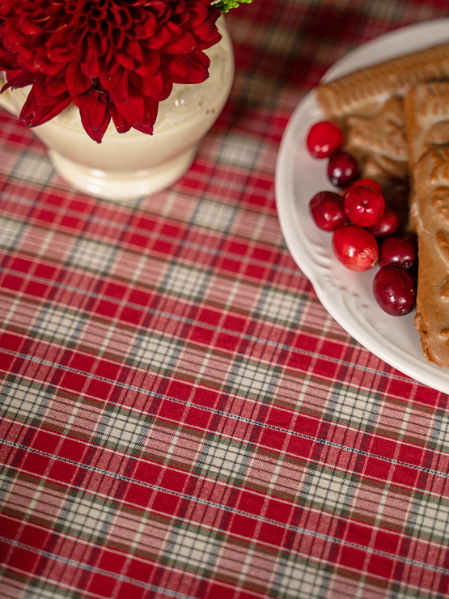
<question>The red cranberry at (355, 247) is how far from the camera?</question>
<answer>Around 277 mm</answer>
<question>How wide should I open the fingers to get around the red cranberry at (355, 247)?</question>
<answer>Around 19 mm</answer>
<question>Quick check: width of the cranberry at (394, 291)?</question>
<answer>Around 15 mm</answer>
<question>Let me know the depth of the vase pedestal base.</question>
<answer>Around 306 mm</answer>
